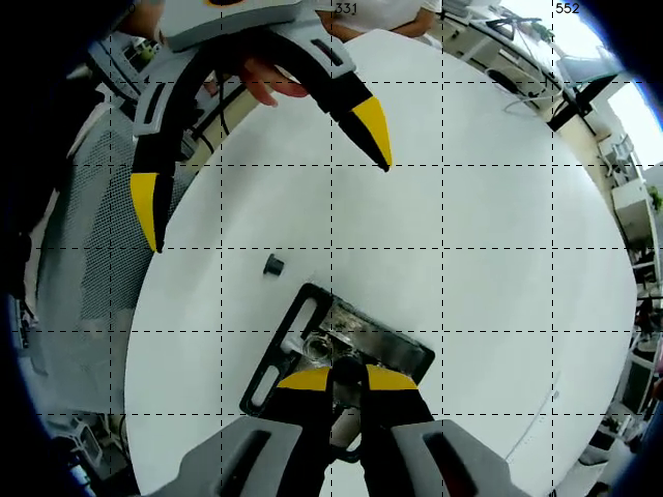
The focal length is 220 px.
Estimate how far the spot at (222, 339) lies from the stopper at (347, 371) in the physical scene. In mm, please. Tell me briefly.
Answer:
~138mm
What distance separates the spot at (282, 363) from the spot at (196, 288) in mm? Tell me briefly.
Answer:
About 116mm.
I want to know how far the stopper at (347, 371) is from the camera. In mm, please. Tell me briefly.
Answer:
117mm from the camera.
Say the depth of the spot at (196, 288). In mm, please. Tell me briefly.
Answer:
Maybe 189mm.
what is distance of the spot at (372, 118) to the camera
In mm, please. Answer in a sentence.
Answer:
That's 112mm.
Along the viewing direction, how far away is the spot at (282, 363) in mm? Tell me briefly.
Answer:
Roughly 177mm.
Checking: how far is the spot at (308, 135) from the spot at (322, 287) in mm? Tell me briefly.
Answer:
Around 164mm, point to point.
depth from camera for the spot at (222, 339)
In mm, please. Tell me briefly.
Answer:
Maybe 183mm.
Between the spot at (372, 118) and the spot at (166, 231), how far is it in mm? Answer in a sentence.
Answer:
The distance is about 245mm.
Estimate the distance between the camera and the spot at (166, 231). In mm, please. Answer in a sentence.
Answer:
The spot at (166, 231) sits about 196mm away.
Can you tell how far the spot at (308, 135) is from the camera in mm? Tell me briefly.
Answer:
Maybe 211mm.
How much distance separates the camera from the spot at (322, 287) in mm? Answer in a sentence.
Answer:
The depth is 191mm.
